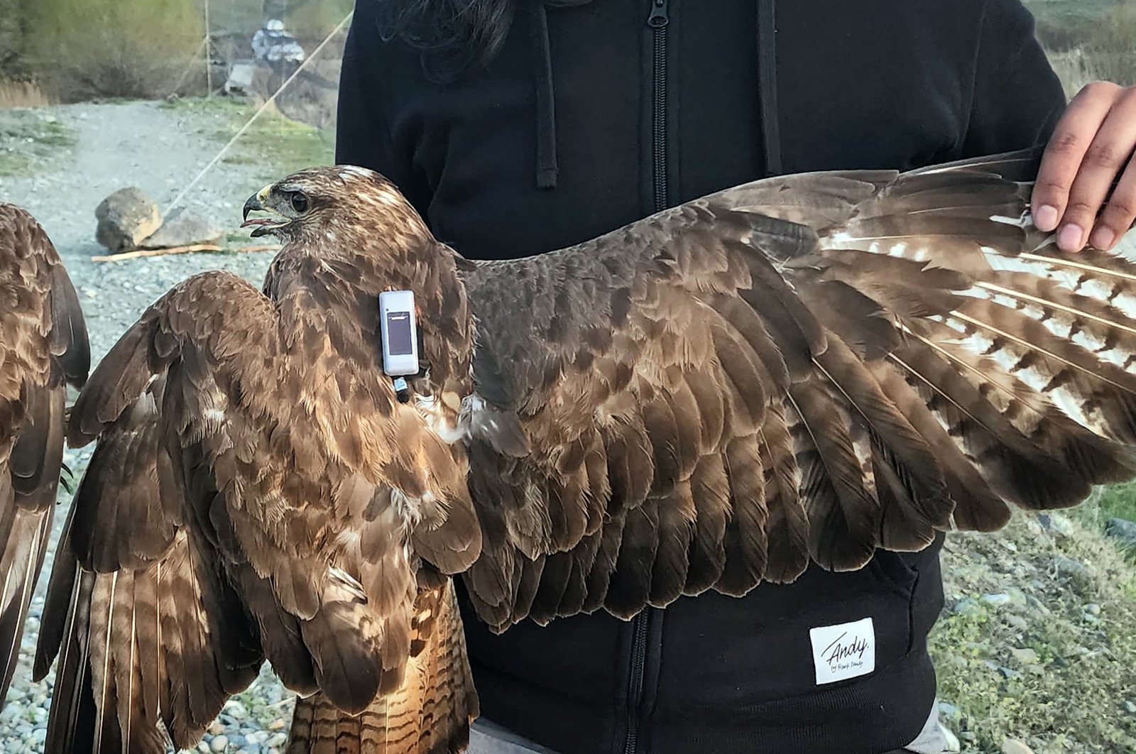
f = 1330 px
the white transmitter device tip-to-tip length = 5.5 cm.
viewer distance to the white transmitter device = 85.5 cm.
the white transmitter device width estimate = 2.3 cm.
